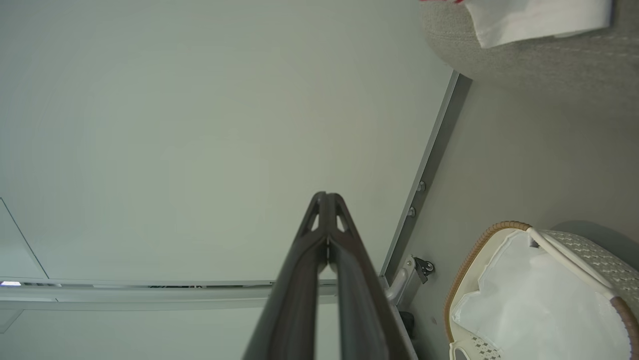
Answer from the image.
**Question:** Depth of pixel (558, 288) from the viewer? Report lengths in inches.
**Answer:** ~14 in

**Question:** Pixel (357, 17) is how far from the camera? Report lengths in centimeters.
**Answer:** ~52 cm

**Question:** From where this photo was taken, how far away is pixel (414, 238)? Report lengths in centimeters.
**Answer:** ~86 cm

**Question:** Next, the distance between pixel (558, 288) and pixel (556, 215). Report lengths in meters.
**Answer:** ~0.13 m

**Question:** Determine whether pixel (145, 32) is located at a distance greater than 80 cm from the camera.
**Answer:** No

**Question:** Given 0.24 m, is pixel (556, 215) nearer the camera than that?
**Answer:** No

